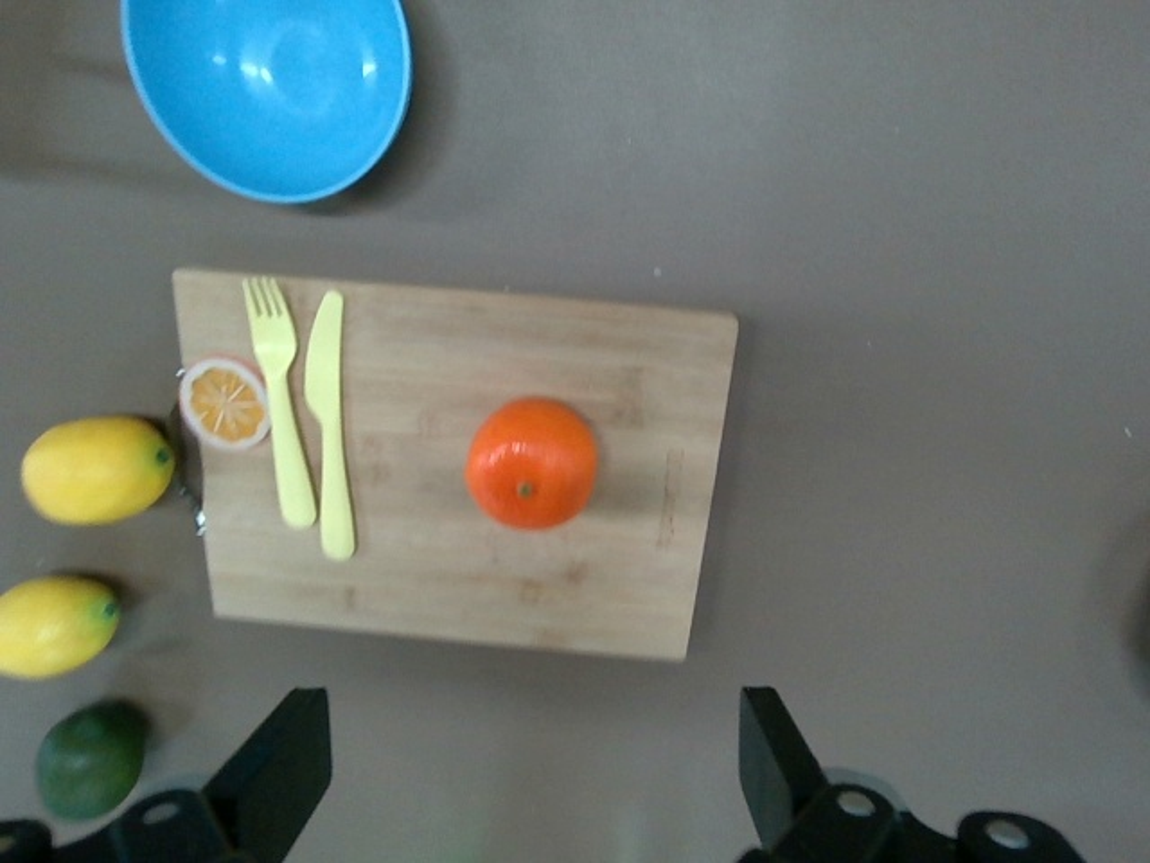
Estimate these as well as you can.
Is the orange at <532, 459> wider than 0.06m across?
yes
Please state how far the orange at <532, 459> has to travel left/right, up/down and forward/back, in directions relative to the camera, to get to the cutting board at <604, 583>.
right by 0.042m, down by 0.085m, forward by 0.086m
